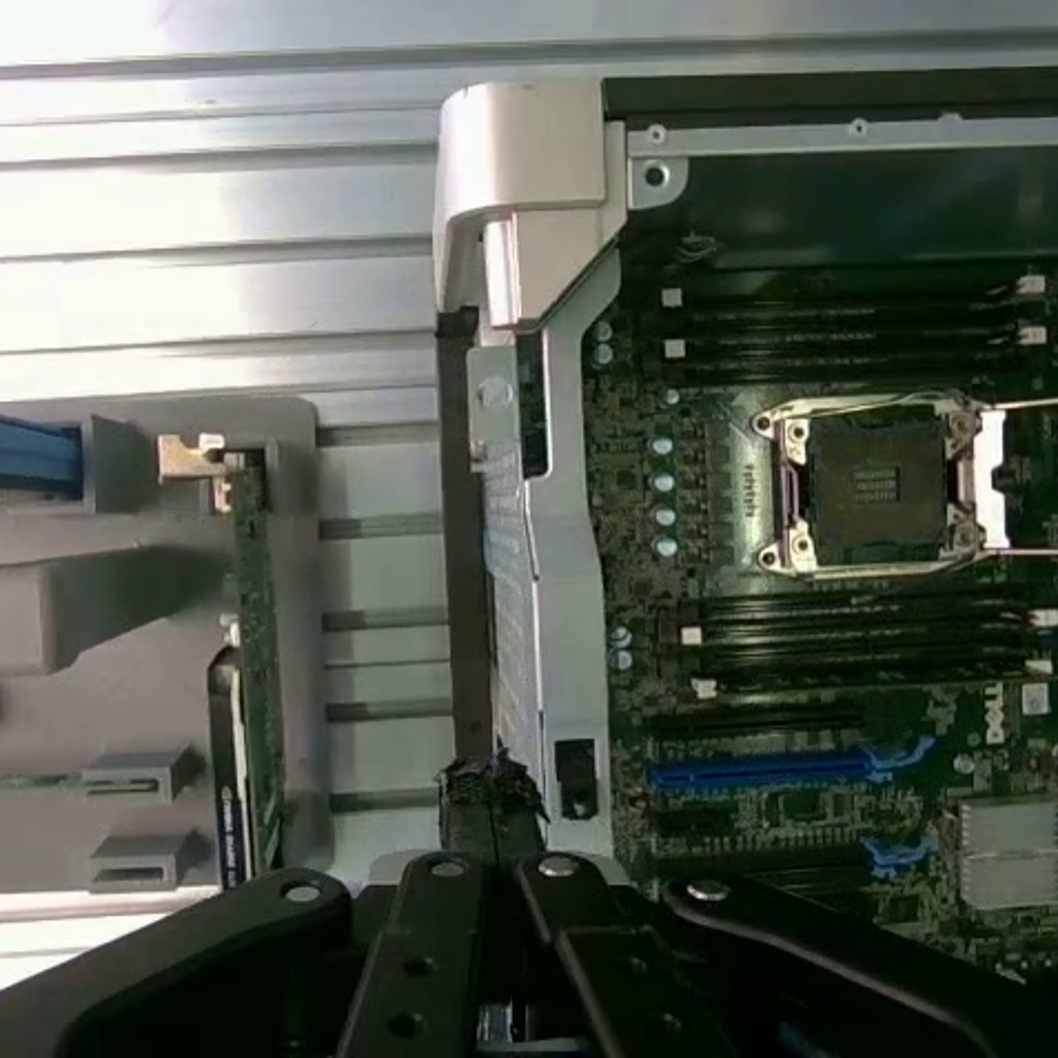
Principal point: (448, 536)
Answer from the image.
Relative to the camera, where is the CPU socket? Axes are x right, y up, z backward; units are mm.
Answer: (176, 28, -361)
